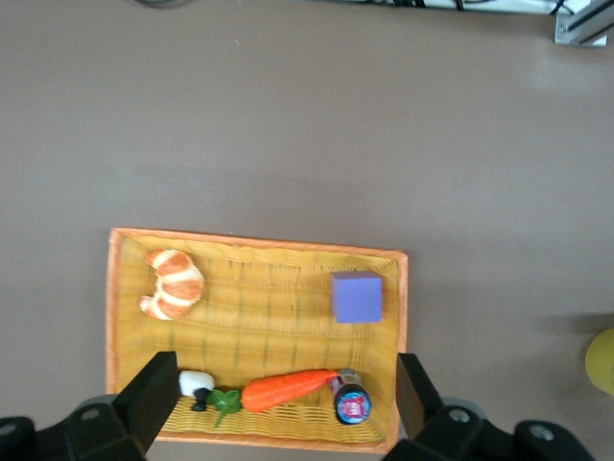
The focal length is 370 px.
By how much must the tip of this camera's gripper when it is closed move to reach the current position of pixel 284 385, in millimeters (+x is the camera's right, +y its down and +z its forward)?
(-27, 158, 377)

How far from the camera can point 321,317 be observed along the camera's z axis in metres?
0.562

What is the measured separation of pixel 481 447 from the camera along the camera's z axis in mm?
96

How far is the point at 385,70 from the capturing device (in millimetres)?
558

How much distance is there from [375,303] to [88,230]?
16.90 inches

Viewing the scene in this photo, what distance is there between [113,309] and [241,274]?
0.577 feet

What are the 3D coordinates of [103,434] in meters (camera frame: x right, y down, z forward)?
(-0.053, 0.051, 0.094)

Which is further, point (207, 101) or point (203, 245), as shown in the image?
point (207, 101)

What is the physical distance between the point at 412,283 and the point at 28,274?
57.4 cm

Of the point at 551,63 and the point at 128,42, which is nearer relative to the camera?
the point at 128,42

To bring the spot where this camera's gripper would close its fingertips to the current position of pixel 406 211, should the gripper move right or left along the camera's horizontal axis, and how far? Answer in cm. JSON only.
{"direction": "right", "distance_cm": 15.7}

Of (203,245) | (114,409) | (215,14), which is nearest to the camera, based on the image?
(114,409)

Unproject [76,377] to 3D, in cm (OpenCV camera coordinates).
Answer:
(-35.1, 21.5, 55.4)

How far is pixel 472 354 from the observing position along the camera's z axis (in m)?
0.584

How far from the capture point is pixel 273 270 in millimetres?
557

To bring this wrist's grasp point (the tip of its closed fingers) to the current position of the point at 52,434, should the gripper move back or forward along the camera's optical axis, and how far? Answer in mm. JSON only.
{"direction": "back", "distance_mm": 62}

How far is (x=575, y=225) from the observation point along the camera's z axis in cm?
58.5

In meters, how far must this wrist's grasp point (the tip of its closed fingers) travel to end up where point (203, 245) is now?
0.370

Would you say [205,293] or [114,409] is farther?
[205,293]

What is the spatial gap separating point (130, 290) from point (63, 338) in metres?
0.144

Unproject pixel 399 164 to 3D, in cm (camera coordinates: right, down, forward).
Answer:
(13.6, -10.6, 56.5)

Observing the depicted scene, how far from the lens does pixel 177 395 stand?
0.148 m

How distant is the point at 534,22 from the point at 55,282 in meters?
0.826

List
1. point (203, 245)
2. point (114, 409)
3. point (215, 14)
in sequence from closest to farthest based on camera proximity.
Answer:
point (114, 409)
point (203, 245)
point (215, 14)

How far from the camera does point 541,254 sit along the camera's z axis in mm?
584

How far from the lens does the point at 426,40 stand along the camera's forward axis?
0.560 m

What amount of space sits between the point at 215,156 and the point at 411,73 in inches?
12.60
